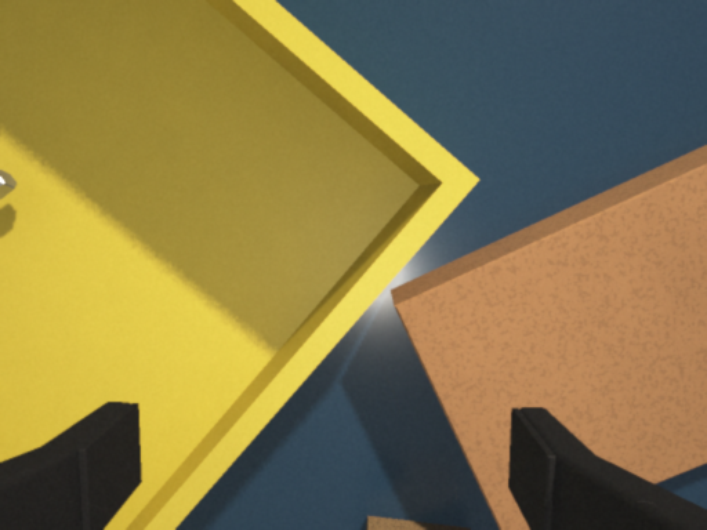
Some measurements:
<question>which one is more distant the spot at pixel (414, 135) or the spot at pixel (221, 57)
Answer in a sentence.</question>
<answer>Of the spot at pixel (414, 135) and the spot at pixel (221, 57), the more distant from the viewpoint is the spot at pixel (221, 57).</answer>
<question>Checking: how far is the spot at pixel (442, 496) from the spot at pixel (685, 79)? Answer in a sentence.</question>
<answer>The 3D distance between the spot at pixel (442, 496) and the spot at pixel (685, 79) comes to 20.1 cm.</answer>
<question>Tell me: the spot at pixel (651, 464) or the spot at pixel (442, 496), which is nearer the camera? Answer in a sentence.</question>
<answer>Between the spot at pixel (651, 464) and the spot at pixel (442, 496), the one more in the foreground is the spot at pixel (651, 464).</answer>
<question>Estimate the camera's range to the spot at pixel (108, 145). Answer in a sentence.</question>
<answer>The estimated depth of the spot at pixel (108, 145) from the camera is 21.3 cm.</answer>
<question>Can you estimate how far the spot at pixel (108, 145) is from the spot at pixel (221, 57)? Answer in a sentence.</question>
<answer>A straight line from the spot at pixel (221, 57) to the spot at pixel (108, 145) would be 5.9 cm long.</answer>
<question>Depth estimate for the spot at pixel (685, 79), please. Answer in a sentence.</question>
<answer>The spot at pixel (685, 79) lies at roughly 20.6 cm from the camera.</answer>
